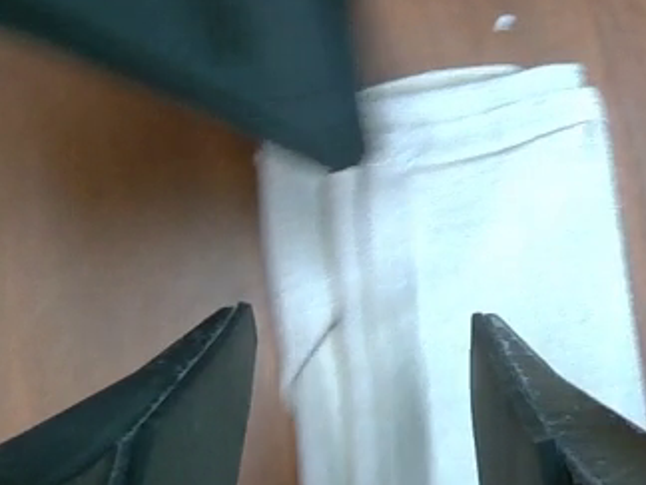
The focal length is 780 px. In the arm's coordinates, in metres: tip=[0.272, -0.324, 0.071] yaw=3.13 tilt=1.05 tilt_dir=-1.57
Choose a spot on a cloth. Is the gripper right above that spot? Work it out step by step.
Cloth: pixel (477, 206)
Going straight down, the gripper lands at: (372, 340)
Offset right in the image ≈ 0.027 m
Offset up in the image ≈ 0.034 m
Image right, in the arm's axes = (cos(yaw), sin(yaw)) = (cos(3.13), sin(3.13)) = (-1.000, 0.012)
Image up, in the arm's axes = (-sin(yaw), cos(yaw)) = (-0.012, -1.000)
Move = offset right × image right + offset up × image up = 0.027 × (-1.000, 0.012) + 0.034 × (-0.012, -1.000) = (-0.027, -0.034) m
Target = tip + move = (0.272, -0.324) + (-0.027, -0.034) = (0.245, -0.358) m
Length of the move = √((-0.027)² + (-0.034)²) = 0.043 m
Lined up (within 0.02 m)? 0.043 ≥ 0.02, so no
